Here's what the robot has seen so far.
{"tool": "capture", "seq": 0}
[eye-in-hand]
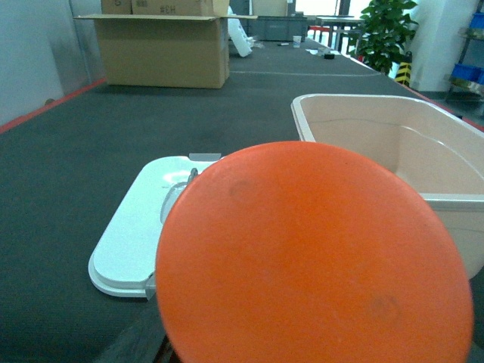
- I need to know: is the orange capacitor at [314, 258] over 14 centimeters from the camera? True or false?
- False
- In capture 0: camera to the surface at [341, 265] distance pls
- 6.6 centimeters
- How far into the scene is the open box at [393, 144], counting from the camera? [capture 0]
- 55.9 centimeters
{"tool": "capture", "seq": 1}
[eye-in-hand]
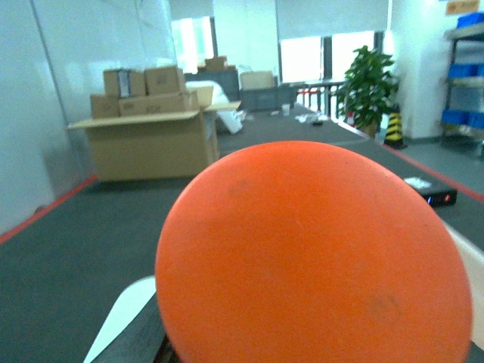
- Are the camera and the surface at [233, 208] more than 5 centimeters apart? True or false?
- True
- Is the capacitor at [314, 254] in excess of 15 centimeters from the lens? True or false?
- False
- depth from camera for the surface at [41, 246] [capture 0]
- 42.0 centimeters
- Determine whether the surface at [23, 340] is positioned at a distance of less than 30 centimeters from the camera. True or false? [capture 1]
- False
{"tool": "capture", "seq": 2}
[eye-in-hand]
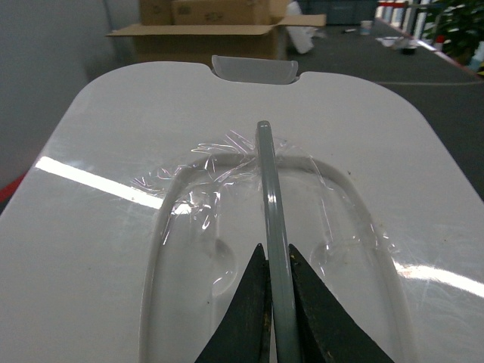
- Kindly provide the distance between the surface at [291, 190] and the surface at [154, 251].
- 7.0 centimeters
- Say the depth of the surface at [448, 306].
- 11.5 centimeters
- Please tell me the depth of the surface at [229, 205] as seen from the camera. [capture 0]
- 7.5 centimeters
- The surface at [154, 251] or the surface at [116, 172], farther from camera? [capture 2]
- The surface at [116, 172]
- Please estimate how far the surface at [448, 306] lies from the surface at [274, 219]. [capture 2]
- 7.9 centimeters
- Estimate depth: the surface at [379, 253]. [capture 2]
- 13.1 centimeters
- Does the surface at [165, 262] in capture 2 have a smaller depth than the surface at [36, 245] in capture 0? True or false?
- True
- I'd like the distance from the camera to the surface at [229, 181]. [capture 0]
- 7.9 centimeters
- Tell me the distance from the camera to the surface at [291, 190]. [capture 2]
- 15.1 centimeters
